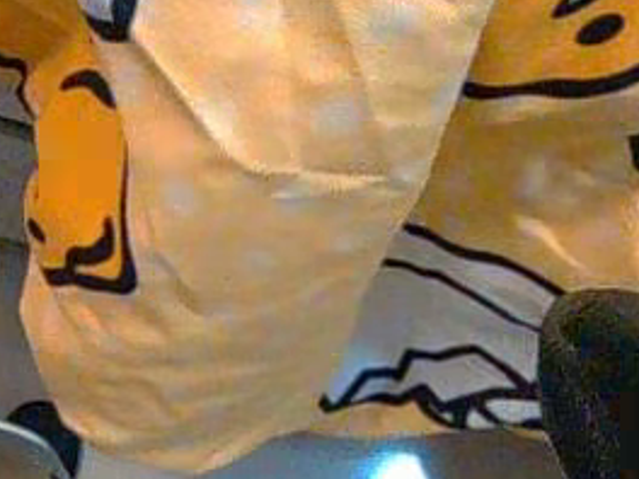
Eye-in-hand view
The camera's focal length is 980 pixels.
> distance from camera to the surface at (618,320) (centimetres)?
Maybe 9.6cm.
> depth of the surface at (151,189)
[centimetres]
The camera is 24.1cm from the surface at (151,189).
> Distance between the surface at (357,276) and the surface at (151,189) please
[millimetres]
64mm
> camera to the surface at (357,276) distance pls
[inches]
I'd estimate 10.7in.
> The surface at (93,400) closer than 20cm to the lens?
no
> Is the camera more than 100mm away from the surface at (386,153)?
yes
